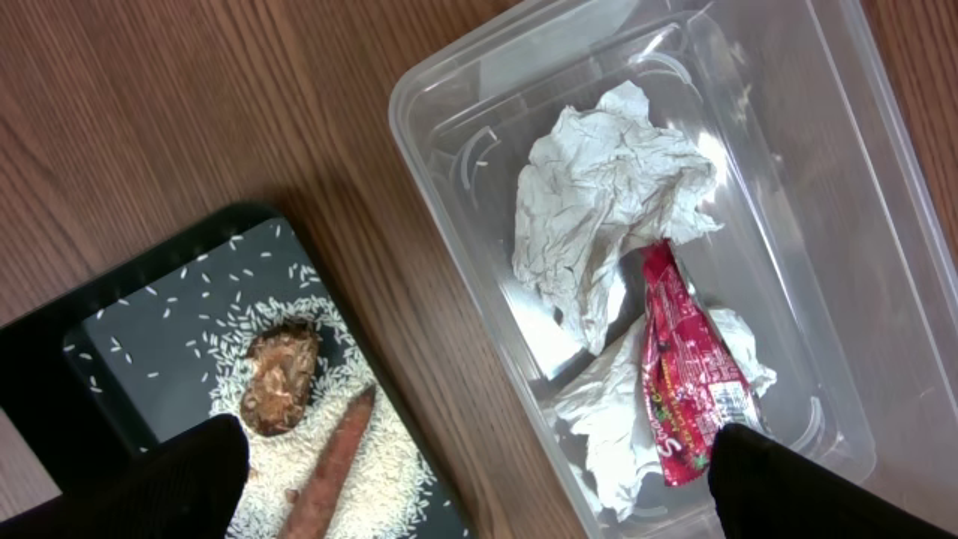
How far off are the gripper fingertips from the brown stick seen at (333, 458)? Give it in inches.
8.9
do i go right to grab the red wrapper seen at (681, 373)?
yes
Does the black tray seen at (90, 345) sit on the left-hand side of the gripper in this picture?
yes
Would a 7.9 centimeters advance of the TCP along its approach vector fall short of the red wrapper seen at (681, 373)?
yes
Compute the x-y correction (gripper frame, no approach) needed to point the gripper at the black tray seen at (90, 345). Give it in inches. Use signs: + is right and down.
(-9.4, 3.9)
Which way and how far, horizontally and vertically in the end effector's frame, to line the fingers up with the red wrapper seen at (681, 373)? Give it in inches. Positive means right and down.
(4.5, 3.9)
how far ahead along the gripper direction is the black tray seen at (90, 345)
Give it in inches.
6.9
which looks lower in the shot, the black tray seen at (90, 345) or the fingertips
the fingertips
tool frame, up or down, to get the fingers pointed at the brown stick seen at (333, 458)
down
